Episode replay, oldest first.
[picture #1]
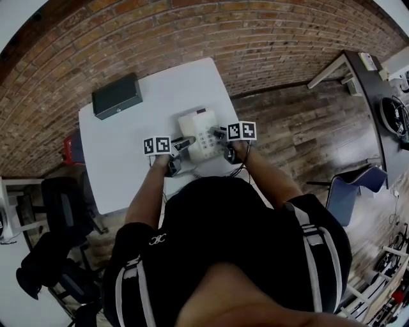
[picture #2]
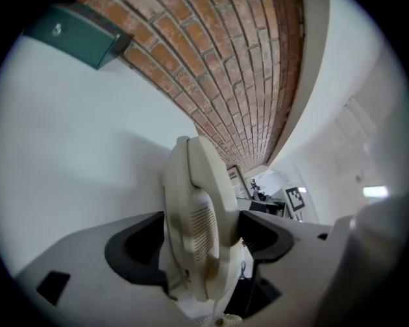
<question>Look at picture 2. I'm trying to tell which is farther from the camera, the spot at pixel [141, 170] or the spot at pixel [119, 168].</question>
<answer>Probably the spot at pixel [141, 170].</answer>
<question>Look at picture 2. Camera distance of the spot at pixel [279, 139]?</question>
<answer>About 105.9 cm.</answer>
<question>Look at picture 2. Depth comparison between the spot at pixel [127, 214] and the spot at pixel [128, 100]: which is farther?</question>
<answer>Probably the spot at pixel [128, 100].</answer>
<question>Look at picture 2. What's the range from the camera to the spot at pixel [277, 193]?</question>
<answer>It's roughly 19.0 cm from the lens.</answer>
